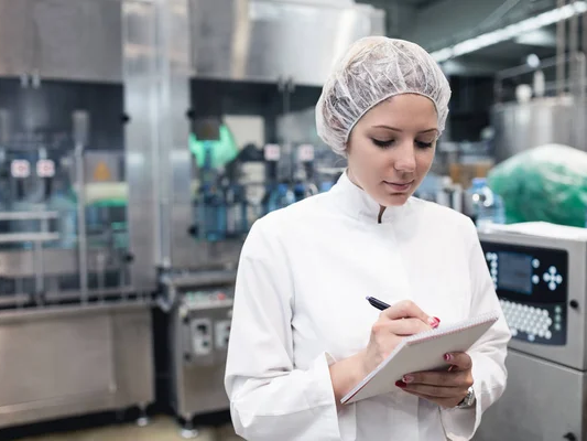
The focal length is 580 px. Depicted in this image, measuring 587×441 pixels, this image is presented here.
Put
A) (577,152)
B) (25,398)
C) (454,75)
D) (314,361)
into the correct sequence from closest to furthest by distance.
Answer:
(314,361), (577,152), (25,398), (454,75)

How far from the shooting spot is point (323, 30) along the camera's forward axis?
10.7ft

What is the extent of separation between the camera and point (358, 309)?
0.97m

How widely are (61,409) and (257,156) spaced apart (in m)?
1.63

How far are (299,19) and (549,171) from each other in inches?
72.7

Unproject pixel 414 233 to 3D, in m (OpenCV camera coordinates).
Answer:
(0.23, 0.02, 1.08)

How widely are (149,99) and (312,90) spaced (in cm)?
90

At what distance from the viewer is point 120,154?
311cm

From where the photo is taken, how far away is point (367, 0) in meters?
4.28

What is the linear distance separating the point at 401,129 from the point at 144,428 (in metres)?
2.55

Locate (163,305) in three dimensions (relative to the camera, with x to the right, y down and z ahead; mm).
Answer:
(-680, 447, 3018)

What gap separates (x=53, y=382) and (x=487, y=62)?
23.0 ft

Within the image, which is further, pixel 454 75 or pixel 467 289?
pixel 454 75

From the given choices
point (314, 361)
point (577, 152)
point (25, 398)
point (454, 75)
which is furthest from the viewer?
point (454, 75)

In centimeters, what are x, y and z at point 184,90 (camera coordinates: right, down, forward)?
(-56, -67, 299)

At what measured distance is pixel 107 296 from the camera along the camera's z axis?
3106 millimetres

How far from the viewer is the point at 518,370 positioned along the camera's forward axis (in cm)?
151

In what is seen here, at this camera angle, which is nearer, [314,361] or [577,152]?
[314,361]

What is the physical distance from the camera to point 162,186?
314cm

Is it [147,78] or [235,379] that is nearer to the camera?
[235,379]

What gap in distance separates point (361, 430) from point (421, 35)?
5411mm

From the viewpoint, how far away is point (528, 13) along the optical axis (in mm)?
5196

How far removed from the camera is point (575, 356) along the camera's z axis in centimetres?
135
